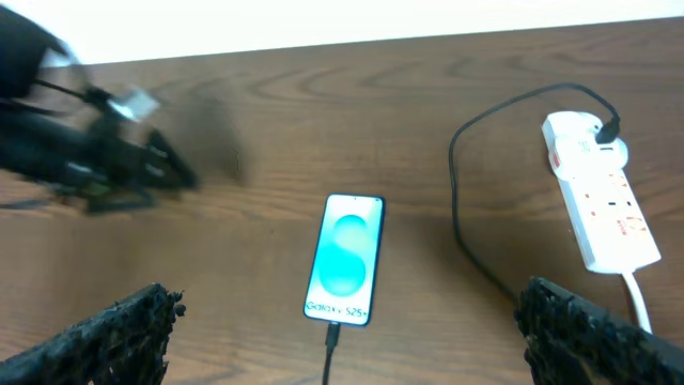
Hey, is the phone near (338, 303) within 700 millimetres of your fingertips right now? yes
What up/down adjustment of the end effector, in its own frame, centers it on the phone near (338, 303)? down: 206 millimetres
